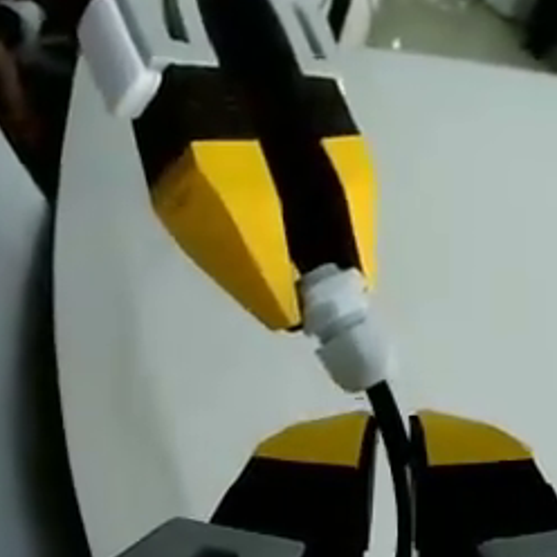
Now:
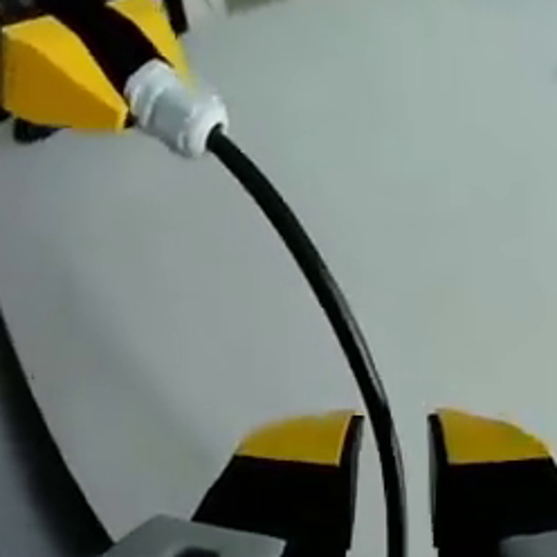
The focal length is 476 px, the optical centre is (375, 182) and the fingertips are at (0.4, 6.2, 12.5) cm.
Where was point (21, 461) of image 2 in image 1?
[16, 417]
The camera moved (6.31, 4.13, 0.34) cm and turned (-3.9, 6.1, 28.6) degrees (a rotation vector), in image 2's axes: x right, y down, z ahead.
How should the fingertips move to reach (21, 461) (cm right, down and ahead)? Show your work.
In image 1: (16, 417)
Lens distortion: too large to triangulate
Depth by eye ≈ 17.6 cm
Right of the camera ≈ -20.0 cm
Down from the camera ≈ 15.7 cm
From the fingertips = (right, down, depth) - fingertips = (-20.0, 15.7, 17.6) - (0.4, 6.2, 12.5) = (-20.4, 9.5, 5.1) cm
Between the fingers? no
